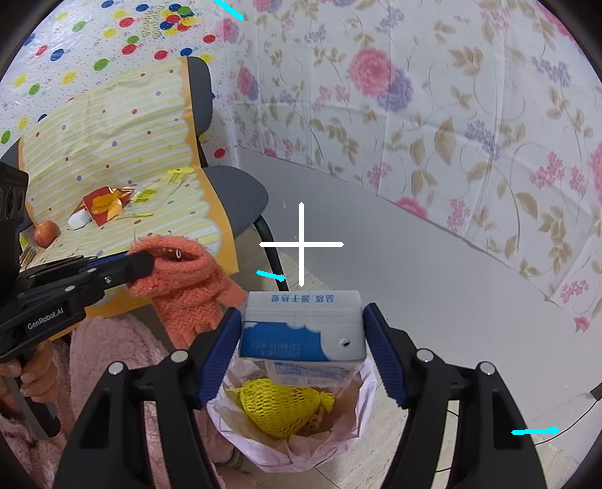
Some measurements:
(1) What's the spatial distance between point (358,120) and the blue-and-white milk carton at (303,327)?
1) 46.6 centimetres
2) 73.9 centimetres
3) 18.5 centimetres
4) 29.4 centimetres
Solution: 1
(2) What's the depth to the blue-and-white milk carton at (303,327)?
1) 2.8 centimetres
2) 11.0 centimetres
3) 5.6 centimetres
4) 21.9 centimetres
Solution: 2
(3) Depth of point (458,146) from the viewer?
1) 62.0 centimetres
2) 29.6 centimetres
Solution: 2
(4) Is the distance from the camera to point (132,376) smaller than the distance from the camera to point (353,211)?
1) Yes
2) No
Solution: 1
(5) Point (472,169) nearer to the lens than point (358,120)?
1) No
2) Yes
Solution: 2
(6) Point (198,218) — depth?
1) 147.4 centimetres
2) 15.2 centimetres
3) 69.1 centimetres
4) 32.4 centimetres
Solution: 4
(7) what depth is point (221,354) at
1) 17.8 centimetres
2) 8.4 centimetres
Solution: 2
